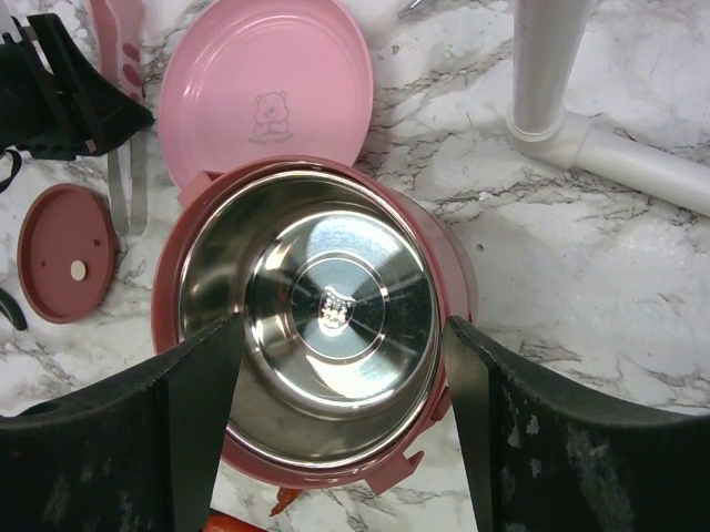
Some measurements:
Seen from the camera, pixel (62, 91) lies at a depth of 32.3 cm.
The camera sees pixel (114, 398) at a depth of 7.9 cm.
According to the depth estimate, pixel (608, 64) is 28.6 cm from the camera.
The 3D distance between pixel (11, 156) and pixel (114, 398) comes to 55.8 cm.
